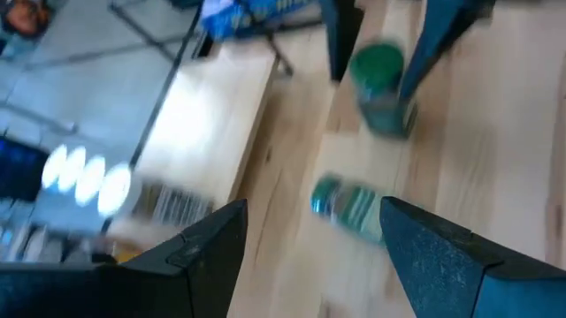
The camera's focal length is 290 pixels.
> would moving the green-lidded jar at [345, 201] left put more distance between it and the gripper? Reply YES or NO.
NO
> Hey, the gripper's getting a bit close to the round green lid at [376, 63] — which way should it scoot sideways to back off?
Left
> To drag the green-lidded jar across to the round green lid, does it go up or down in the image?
Up
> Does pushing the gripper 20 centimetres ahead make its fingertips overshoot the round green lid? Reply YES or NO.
YES
